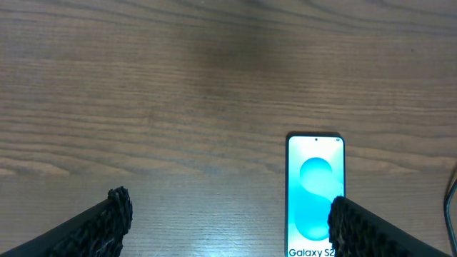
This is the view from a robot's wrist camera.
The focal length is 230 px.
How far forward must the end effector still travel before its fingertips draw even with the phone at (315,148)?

18.0 cm

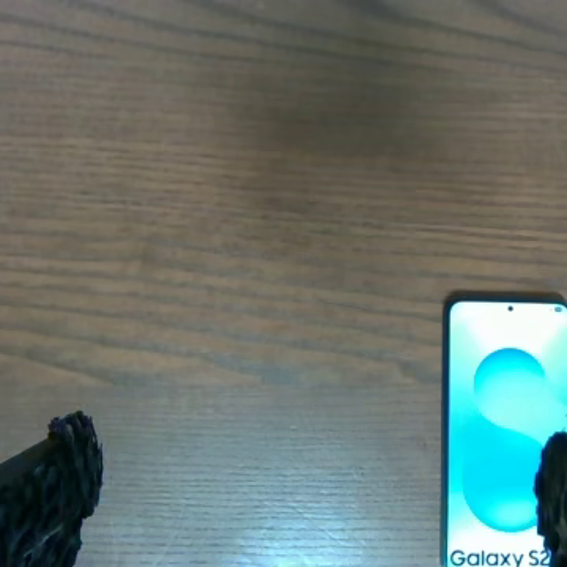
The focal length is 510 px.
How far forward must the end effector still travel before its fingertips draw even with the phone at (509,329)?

17.9 cm

